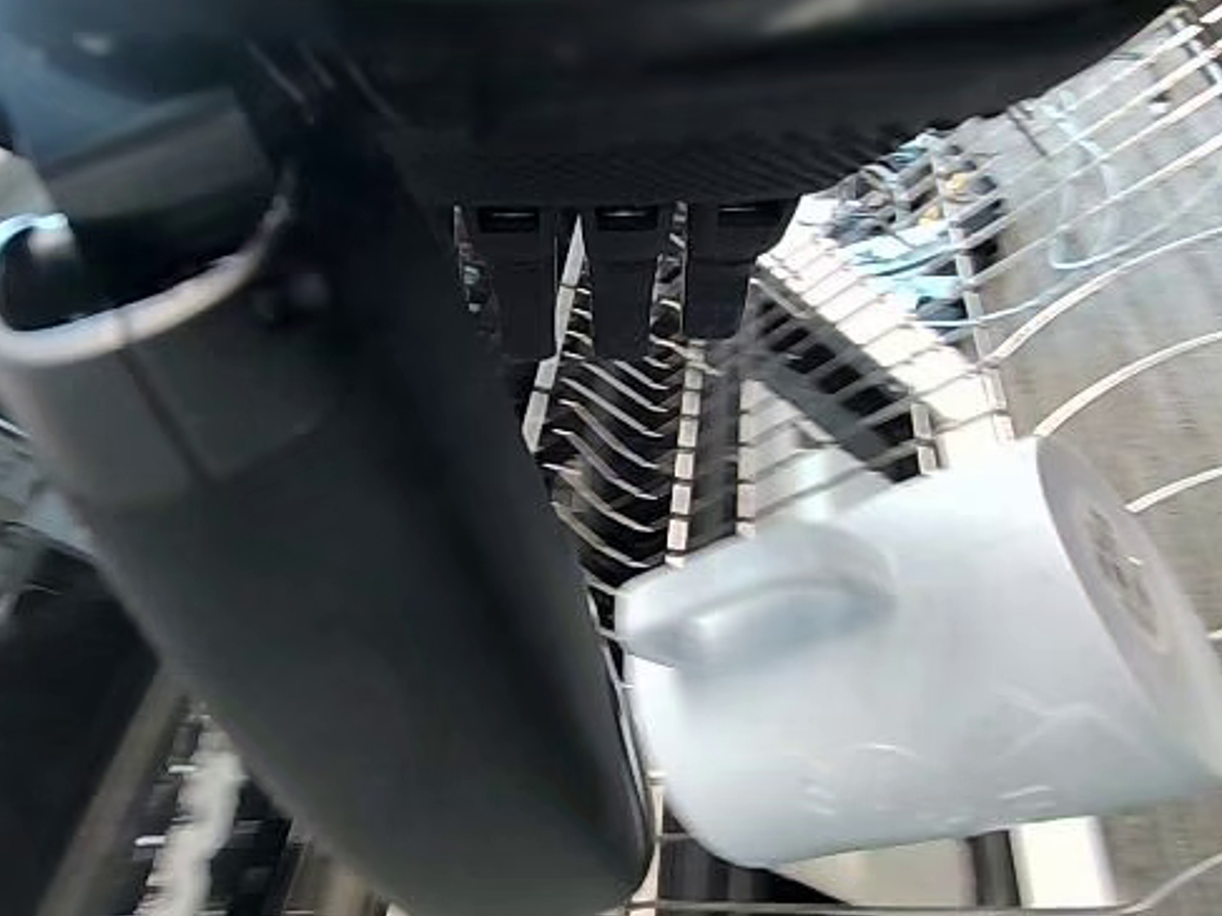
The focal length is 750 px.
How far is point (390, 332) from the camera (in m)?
0.055
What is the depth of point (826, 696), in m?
0.187
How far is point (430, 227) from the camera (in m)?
0.065
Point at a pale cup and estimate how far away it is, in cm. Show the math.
Location: (932, 673)
Endpoints: (865, 501), (977, 834)
Apparent span = √((977 - 865)² + (834 - 501)²) = 351 px
Actual span ≈ 8.4 cm
Depth = focal length × actual span / apparent span = 750 × 8.4 / 351 = 17.9 cm
